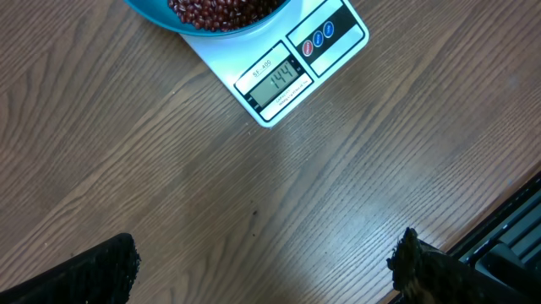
**Question:** Need to know the nearer one: the spot at 411,287 or the spot at 338,15.
**Answer:** the spot at 411,287

**Question:** What depth does the camera see the scale at 330,38 at, in centimetres?
**Answer:** 28.6 centimetres

**Question:** depth of the spot at 220,47
In centimetres, please.
**Answer:** 28.0 centimetres

**Question:** Quick one: depth of the spot at 46,127, in centimetres?
**Answer:** 30.4 centimetres

